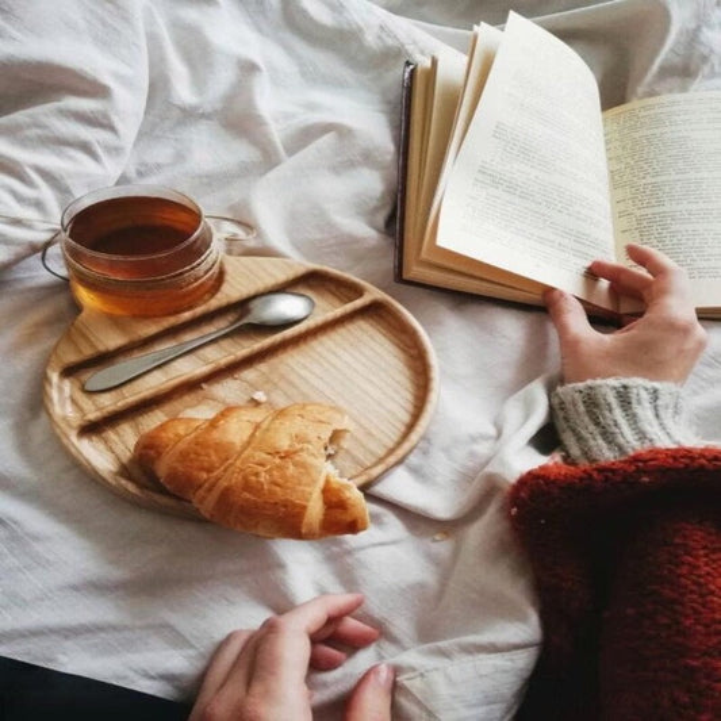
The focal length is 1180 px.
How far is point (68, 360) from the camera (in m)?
0.702
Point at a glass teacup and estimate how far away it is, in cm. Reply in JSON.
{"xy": [140, 250], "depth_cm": 72.5}
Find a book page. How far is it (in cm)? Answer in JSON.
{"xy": [535, 168], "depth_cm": 79.3}
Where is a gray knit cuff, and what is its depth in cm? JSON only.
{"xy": [618, 418], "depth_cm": 68.0}
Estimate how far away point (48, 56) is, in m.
0.755
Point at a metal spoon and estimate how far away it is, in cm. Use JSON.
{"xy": [250, 314], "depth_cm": 73.1}
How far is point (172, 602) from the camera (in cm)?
63.6
